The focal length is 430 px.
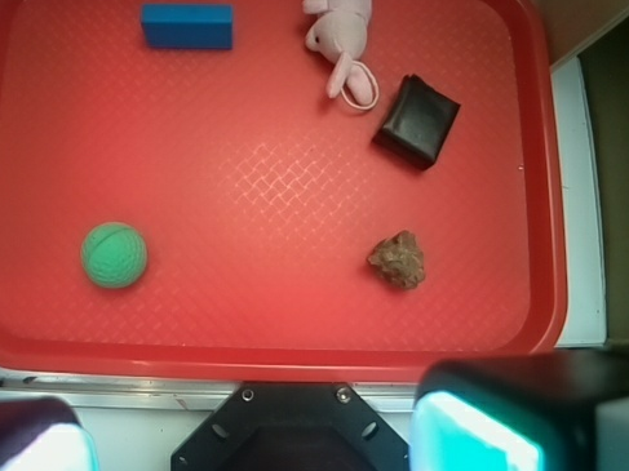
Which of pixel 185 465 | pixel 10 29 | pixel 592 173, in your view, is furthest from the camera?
pixel 592 173

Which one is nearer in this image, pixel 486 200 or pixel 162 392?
pixel 162 392

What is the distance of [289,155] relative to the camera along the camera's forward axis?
29.8 cm

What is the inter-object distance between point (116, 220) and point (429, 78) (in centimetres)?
24.4

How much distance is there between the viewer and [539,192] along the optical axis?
0.312 meters

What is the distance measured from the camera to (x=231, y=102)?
0.975ft

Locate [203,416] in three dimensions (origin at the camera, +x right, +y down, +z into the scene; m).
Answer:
(-0.072, 0.120, 0.270)

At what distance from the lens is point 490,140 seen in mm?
321

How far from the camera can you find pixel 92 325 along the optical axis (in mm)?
267

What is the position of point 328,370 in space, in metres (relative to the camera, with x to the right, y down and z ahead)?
(0.010, 0.086, 0.270)

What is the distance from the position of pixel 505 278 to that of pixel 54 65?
0.355 m

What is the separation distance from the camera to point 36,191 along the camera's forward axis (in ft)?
0.889

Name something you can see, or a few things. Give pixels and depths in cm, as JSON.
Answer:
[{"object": "black block", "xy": [417, 120], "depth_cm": 28.9}]

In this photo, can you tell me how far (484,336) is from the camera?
0.301 meters

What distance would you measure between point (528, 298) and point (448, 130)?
13.0 cm

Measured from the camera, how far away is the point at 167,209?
0.925 feet

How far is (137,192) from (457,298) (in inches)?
9.11

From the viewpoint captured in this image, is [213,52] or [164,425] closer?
[164,425]
